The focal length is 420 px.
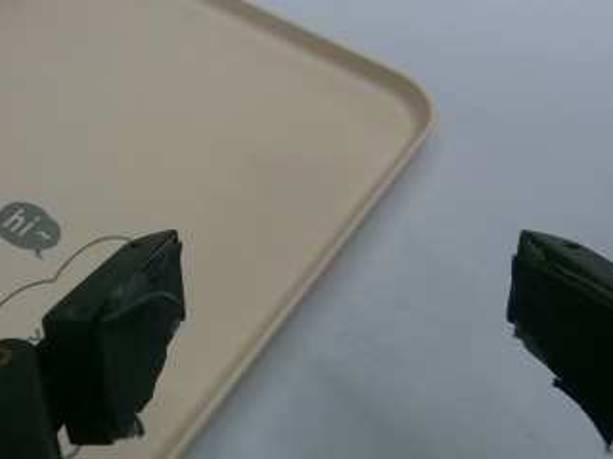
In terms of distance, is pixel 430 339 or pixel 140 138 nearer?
pixel 430 339

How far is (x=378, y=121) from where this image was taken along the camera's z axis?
0.724 feet

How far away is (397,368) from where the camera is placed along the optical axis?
0.508 feet

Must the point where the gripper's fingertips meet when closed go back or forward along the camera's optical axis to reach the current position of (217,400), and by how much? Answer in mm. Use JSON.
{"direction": "forward", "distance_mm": 25}

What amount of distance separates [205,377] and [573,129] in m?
0.232

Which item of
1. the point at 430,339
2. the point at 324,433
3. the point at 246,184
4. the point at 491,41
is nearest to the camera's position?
the point at 324,433

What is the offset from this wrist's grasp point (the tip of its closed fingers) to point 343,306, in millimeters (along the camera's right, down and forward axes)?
(5, 22, 54)

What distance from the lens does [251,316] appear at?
6.30 inches

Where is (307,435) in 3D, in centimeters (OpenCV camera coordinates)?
(0.0, 7.0, 14.1)

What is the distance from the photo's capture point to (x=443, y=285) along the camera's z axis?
0.174 m

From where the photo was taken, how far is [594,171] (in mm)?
215

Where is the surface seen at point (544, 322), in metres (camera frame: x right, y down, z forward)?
(0.048, 0.019, 0.084)

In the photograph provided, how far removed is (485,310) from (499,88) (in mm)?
146

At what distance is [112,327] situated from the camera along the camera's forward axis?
0.223 feet

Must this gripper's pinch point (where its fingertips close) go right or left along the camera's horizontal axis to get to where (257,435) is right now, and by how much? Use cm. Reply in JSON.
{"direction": "left", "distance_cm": 2.6}

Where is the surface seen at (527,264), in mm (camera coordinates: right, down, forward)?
(47, 8, 87)

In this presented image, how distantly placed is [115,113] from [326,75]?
11.6 cm

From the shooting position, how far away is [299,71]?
9.41 inches

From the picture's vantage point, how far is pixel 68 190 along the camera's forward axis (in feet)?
0.610

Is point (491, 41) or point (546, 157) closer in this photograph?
point (546, 157)

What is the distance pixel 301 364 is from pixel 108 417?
92 millimetres

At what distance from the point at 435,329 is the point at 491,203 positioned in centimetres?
7.4

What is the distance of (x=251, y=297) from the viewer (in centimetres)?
16.4

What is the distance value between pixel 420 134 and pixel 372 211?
0.051m

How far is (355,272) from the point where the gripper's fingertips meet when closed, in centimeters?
6.4

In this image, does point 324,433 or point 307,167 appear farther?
point 307,167

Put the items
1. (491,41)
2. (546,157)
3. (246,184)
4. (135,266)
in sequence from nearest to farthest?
(135,266) → (246,184) → (546,157) → (491,41)
